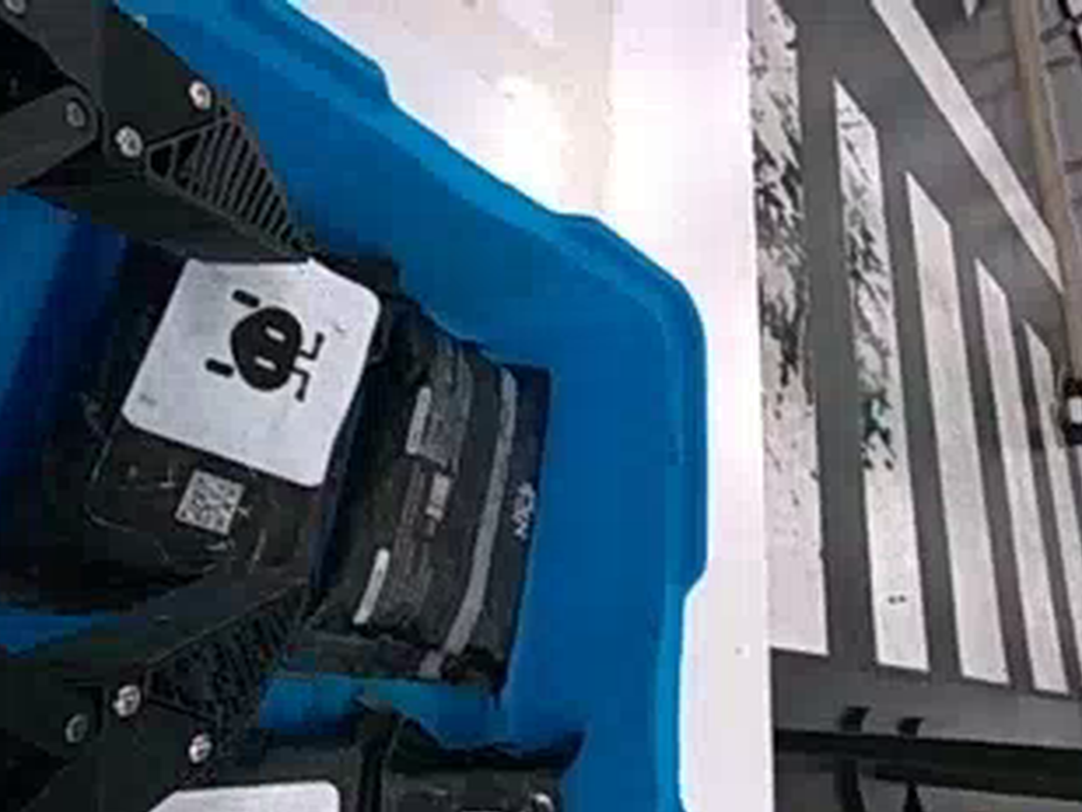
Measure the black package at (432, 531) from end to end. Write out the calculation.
Actual span ≈ 12.0 cm
Opposite edges: (398, 674), (477, 351)
Span in the image = sqrt((477 - 398)^2 + (674 - 351)^2) = 333 px
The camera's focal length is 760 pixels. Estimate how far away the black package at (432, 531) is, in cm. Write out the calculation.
Distance from the camera = focal length * actual span / span in the image = 760 * 12.0 / 333 = 27.4 cm
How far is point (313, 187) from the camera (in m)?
0.248
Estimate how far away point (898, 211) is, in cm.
321.7
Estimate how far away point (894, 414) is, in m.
2.739
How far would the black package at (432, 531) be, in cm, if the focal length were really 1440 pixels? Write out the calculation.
Distance from the camera = focal length * actual span / span in the image = 1440 * 12.0 / 333 = 51.9 cm
